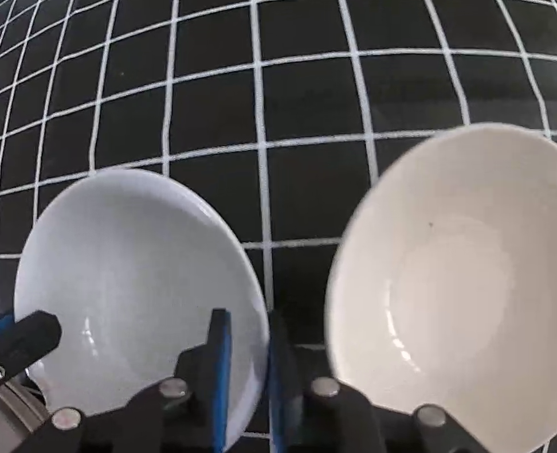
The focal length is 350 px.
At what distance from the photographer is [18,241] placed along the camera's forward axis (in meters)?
0.182

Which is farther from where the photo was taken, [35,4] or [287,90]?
[35,4]

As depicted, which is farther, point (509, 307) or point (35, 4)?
point (35, 4)

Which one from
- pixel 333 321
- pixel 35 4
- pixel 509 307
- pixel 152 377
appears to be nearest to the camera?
pixel 333 321

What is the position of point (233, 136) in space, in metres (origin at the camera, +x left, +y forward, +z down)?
(0.021, 0.162, -0.043)

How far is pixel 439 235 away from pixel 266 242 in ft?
0.242

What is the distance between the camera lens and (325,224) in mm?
151

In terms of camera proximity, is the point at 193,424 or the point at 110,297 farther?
the point at 110,297

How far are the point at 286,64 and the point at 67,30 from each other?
176 mm

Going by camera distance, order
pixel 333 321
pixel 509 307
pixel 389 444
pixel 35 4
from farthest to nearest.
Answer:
pixel 35 4
pixel 509 307
pixel 333 321
pixel 389 444

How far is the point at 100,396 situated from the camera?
0.421 ft

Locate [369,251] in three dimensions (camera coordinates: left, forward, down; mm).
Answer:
(-28, 105, 8)

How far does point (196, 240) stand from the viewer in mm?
130

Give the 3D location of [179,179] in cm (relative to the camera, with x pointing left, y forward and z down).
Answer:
(4.8, 16.5, -2.3)

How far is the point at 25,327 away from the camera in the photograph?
4.39 inches

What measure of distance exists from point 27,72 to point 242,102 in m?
0.186

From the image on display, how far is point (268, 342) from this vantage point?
104 millimetres

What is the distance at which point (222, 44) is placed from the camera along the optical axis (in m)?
0.170

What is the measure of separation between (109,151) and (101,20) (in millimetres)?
106

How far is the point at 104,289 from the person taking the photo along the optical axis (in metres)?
0.141

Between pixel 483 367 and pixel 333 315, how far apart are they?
8.6 cm

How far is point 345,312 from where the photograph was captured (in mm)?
98

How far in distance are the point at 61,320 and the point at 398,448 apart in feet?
0.460
